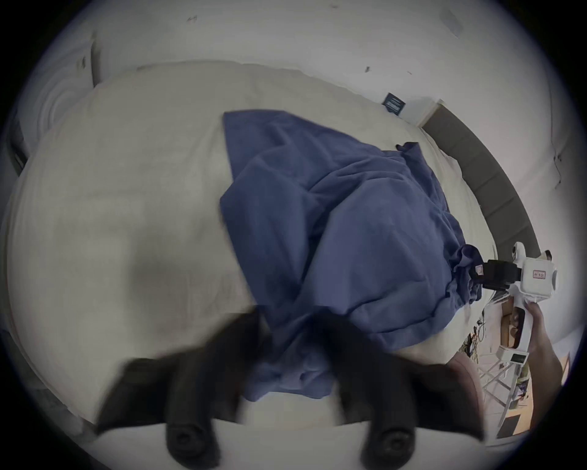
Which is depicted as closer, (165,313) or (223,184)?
(165,313)

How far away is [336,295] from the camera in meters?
0.139

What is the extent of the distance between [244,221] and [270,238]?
0.094 ft

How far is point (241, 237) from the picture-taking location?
147 millimetres

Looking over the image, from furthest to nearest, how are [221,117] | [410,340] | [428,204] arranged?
[428,204] → [221,117] → [410,340]

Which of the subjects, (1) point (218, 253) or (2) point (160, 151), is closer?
(1) point (218, 253)

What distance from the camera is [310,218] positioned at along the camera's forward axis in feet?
0.551

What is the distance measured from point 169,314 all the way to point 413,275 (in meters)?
0.263

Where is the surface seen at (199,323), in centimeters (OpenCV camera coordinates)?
(-7.2, 6.7, 10.8)

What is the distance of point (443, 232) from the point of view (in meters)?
0.248

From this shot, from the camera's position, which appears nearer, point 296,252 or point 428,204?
point 296,252

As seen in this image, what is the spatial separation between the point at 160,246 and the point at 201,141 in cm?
14.9

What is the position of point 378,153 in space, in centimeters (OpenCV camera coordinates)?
(16.9, -16.5, 29.8)

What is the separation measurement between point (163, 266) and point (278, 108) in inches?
13.17

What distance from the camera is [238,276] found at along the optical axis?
13.5cm

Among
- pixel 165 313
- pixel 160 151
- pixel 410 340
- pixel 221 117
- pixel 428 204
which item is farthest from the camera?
pixel 428 204

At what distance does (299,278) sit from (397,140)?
571 millimetres

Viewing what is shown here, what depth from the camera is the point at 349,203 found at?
6.92 inches

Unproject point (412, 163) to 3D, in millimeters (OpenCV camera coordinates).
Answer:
(288, -174, 334)

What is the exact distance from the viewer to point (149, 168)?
14.6cm

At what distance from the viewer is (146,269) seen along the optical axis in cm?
10.9

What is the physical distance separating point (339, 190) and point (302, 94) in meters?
0.380

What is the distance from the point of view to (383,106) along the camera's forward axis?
81.4 cm
